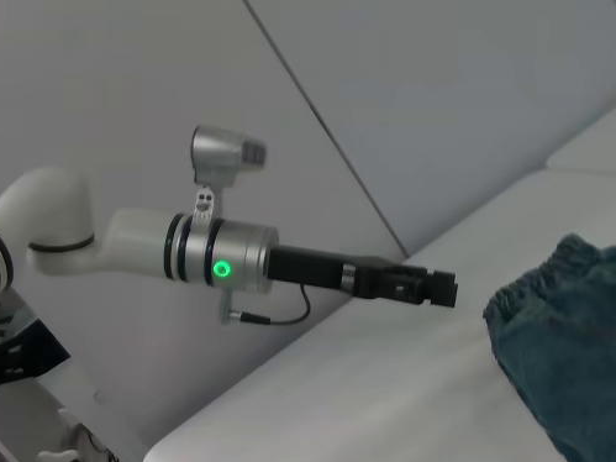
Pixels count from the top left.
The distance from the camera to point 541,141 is 946 mm.
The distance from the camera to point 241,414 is 800 mm.
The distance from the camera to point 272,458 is 680 mm.
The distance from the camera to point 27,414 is 3101 mm.
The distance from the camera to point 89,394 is 1636 mm.
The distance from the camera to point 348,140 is 883 mm.
